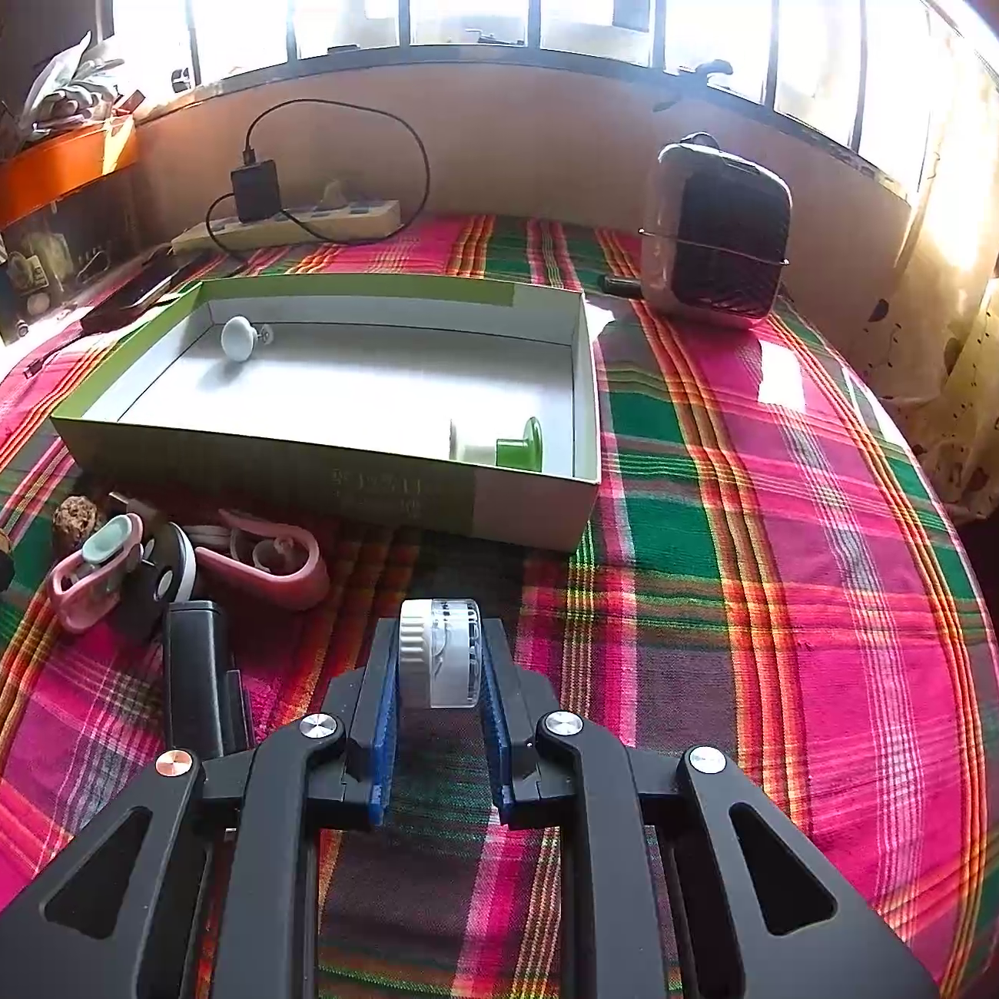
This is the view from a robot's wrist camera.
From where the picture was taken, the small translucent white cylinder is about 10 centimeters away.
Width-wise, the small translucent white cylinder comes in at 2 centimeters.
